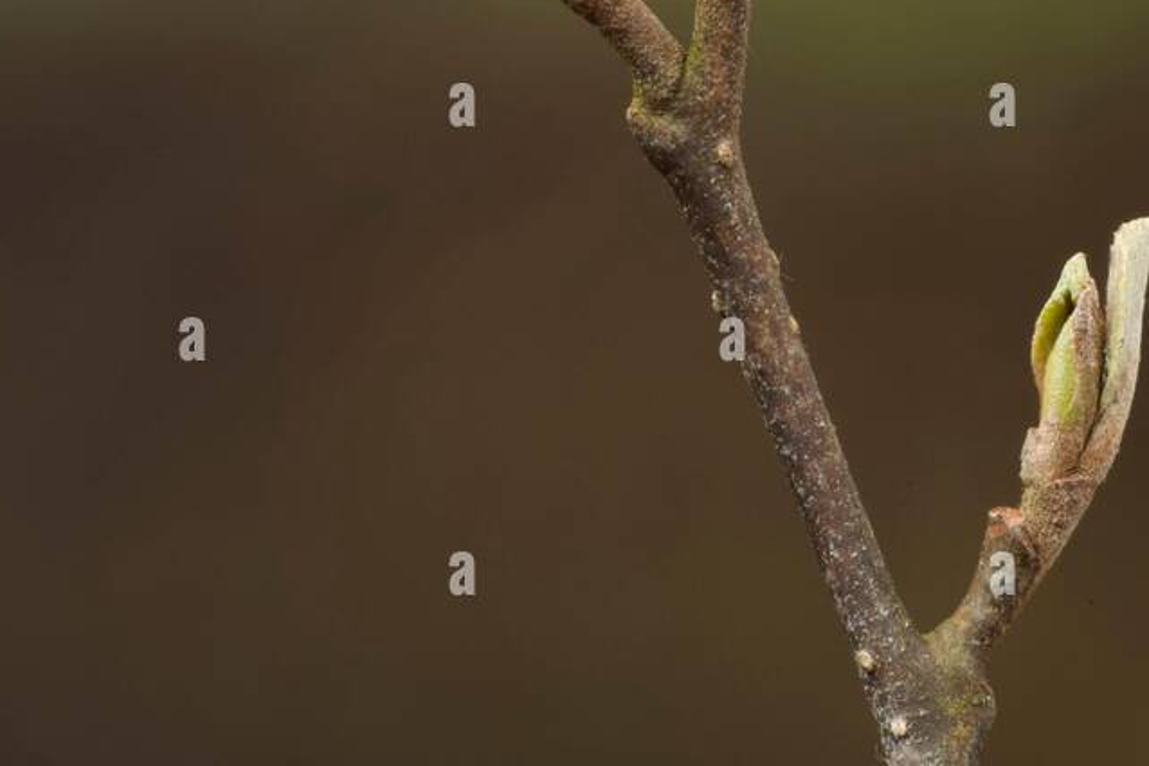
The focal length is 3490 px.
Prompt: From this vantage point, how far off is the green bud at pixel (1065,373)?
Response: 14.3 cm from the camera.

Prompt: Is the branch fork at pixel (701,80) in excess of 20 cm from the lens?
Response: no

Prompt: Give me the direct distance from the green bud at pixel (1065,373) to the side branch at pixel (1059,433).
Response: Roughly 0.3 cm.

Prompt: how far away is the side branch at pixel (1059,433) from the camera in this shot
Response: I'd estimate 14.6 cm.

